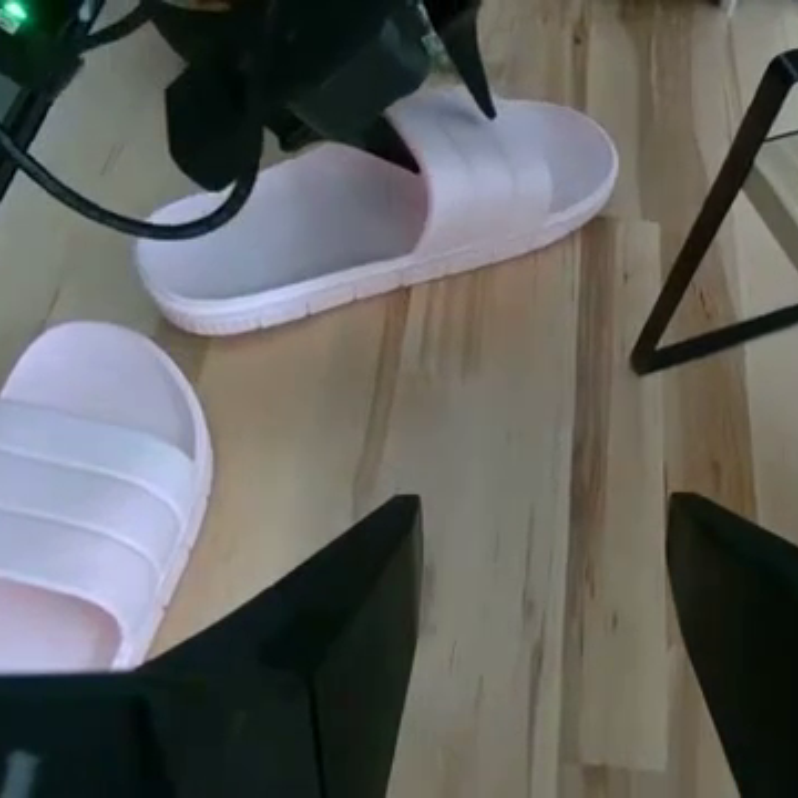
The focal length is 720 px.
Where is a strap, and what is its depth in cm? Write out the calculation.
Position in the image: (479, 156)
Opposite edges: (459, 88), (488, 238)
Apparent size = √((488 - 459)² + (238 - 88)²) = 153 px
Physical size ≈ 8.0 cm
Depth = focal length · physical size / apparent size = 720 · 8.0 / 153 = 37.6 cm
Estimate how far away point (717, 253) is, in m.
0.403
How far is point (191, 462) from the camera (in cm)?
29.8
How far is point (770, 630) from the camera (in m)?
0.076
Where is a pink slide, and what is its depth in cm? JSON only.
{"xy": [21, 555], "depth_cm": 24.6}
